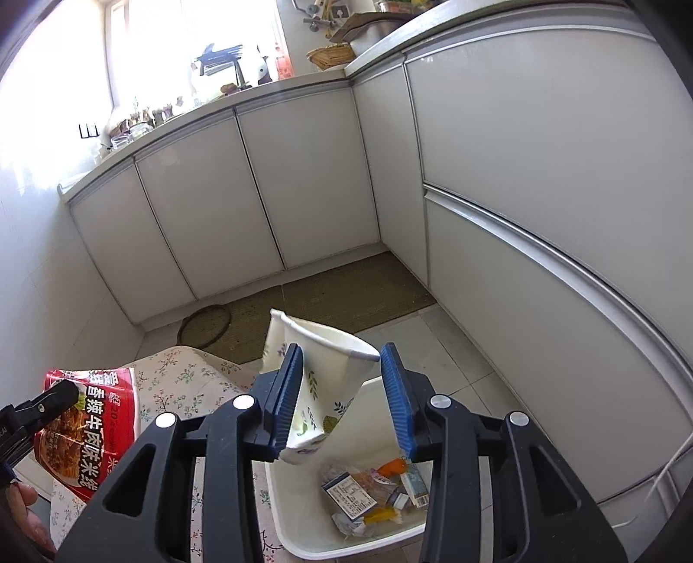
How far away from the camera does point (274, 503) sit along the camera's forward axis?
0.773 ft

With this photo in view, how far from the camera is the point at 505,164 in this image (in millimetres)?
316

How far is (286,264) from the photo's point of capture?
105.1 centimetres

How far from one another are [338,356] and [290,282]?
1.03m

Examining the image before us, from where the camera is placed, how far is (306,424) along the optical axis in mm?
127

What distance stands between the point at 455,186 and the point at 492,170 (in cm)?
12.2

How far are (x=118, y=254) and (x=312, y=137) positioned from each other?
35.31 inches

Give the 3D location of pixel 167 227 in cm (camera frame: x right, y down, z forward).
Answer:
(-64.7, -22.3, 82.6)

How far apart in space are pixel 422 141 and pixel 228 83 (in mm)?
1018

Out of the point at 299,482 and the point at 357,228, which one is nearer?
the point at 299,482

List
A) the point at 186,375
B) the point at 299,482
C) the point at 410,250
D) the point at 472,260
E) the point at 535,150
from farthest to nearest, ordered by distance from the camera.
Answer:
the point at 410,250 → the point at 472,260 → the point at 186,375 → the point at 299,482 → the point at 535,150

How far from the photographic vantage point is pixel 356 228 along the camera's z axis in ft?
3.41

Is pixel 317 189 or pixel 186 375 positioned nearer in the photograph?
pixel 186 375

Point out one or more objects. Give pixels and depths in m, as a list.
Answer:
- round mat (205, 322): 1.023 m
- flowered paper cup (321, 373): 0.123 m
- white bin (276, 498): 0.245 m
- woven mat (347, 290): 1.005 m

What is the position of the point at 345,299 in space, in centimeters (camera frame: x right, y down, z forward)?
(1.7, 4.7, 96.4)

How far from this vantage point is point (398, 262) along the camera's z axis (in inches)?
42.70

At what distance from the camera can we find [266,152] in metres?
0.80

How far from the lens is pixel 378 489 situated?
1.249 feet
